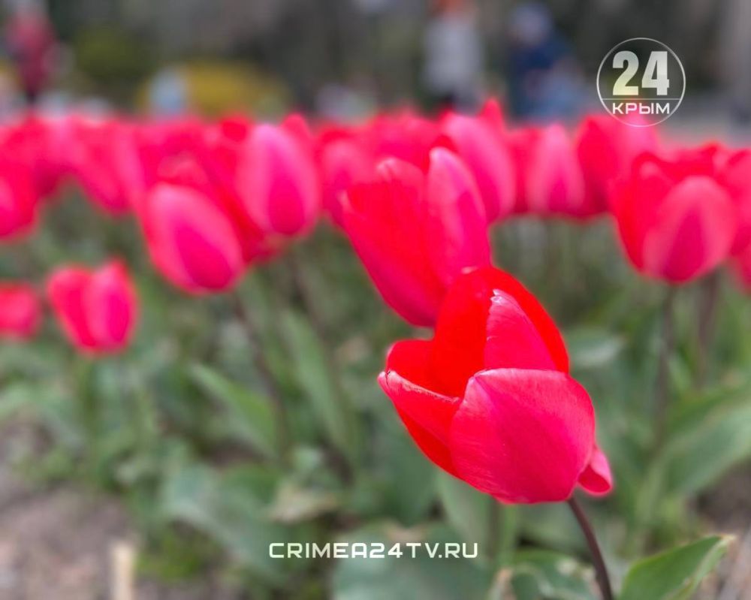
* **pixel (x=695, y=205)-the tulip leaf at (x=318, y=383) closer to camera:** pixel (x=695, y=205)
* **depth separation the pink tulip at (x=417, y=230) to pixel (x=625, y=139) (m):** 0.112
* **estimated 3D distance, the tulip leaf at (x=318, y=383) to the green stem at (x=324, y=344) (m):** 0.041
* **the green stem at (x=324, y=344) distance from lens (m):** 0.572
* **less depth (pixel (x=489, y=322) vs pixel (x=400, y=467)):** pixel (x=489, y=322)
